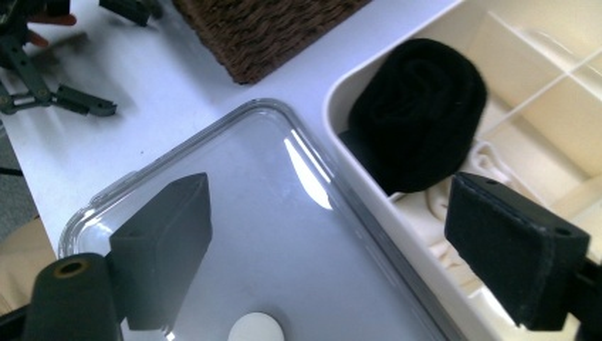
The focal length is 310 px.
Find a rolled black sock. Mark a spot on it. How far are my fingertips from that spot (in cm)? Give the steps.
Where the fingertips would meet: pixel (325, 187), depth ~ 11.2 cm
Rolled black sock: pixel (418, 112), depth ~ 14.8 cm
Ahead = object depth - fingertip depth = 14.8 - 11.2 = 3.6 cm
Right of the fingertips ~ 4.8 cm
Down from the fingertips ~ -3.4 cm
Total distance = sqrt(ahead**2 + right**2 + down**2) = sqrt(3.6**2 + 4.8**2 + (-3.4)**2) = 6.9 cm
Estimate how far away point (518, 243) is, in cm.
6.8
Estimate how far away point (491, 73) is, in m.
0.21
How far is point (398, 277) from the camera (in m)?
0.19
